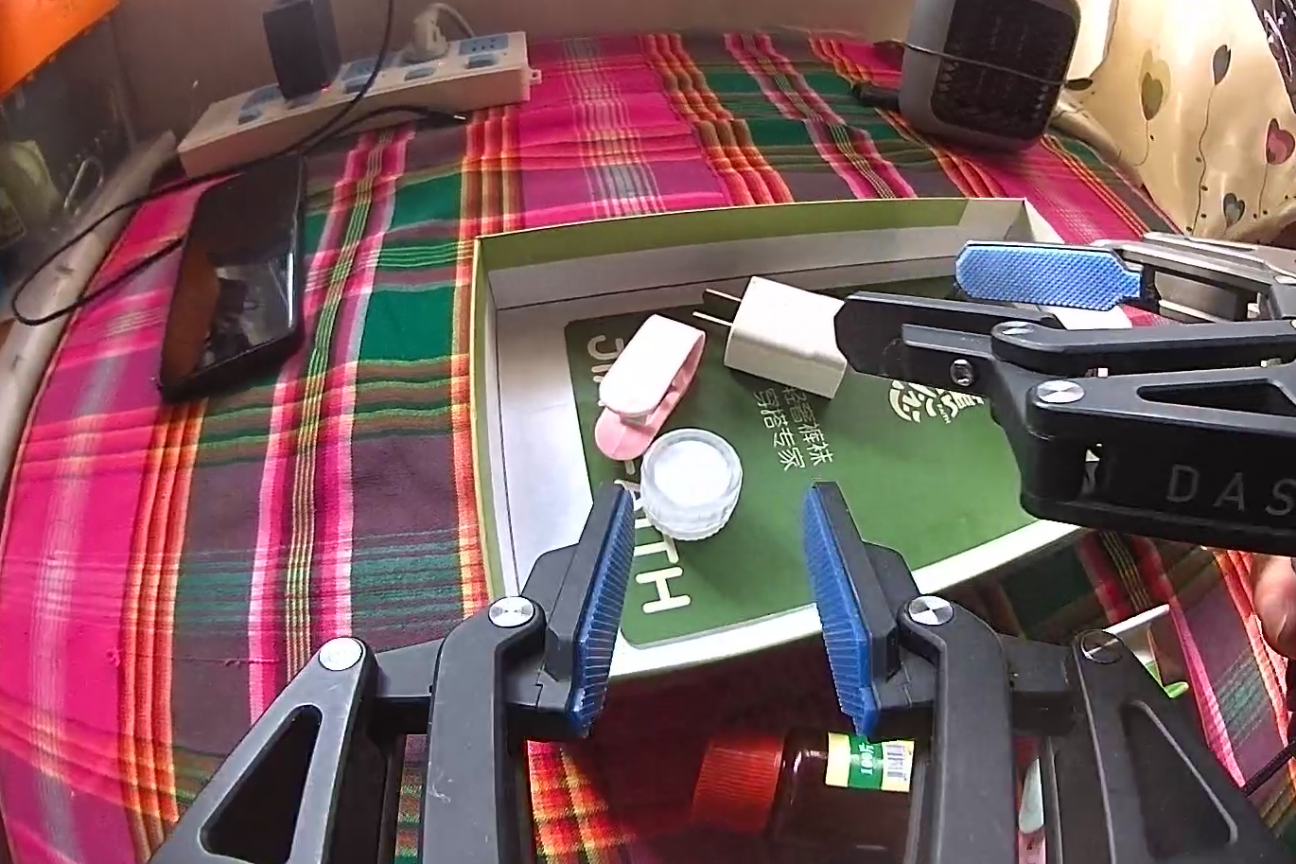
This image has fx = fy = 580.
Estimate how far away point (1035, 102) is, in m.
0.320
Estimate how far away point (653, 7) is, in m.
0.408
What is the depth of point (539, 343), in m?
0.199
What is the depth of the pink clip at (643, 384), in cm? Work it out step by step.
Actual span ~ 4.7 cm
Opposite edges: (600, 449), (685, 324)
Span in pixels = sqrt((685 - 600)**2 + (449 - 324)**2) = 151 px
Distance from the camera = focal length * actual span / span in pixels = 580 * 4.7 / 151 = 18.1 cm
